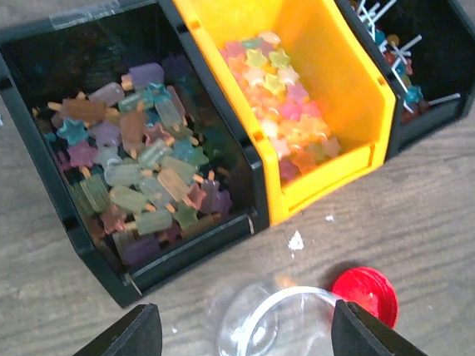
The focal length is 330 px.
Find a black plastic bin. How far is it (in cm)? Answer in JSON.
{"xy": [63, 54], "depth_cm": 21.8}
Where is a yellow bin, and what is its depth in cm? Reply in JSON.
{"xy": [340, 78], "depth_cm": 27.2}
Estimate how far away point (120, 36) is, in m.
0.229
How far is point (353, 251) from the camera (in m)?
0.298
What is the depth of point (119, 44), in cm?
23.6
